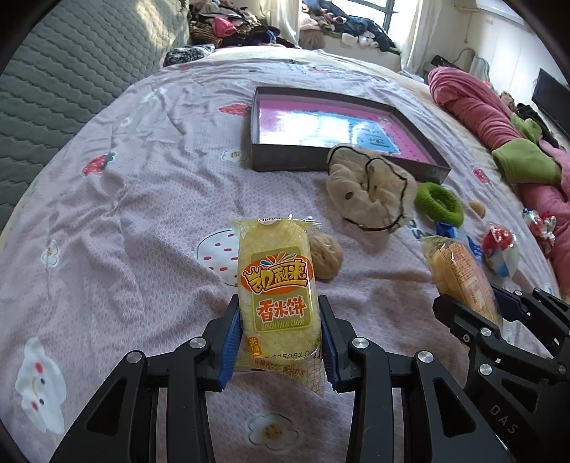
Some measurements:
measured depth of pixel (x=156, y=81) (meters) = 0.436
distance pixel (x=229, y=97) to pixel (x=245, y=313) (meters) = 0.429
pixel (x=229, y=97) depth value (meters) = 0.364
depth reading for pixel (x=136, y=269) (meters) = 0.150
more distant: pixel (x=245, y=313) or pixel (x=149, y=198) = pixel (x=149, y=198)
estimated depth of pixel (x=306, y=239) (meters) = 0.118
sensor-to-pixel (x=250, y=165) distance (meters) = 0.245
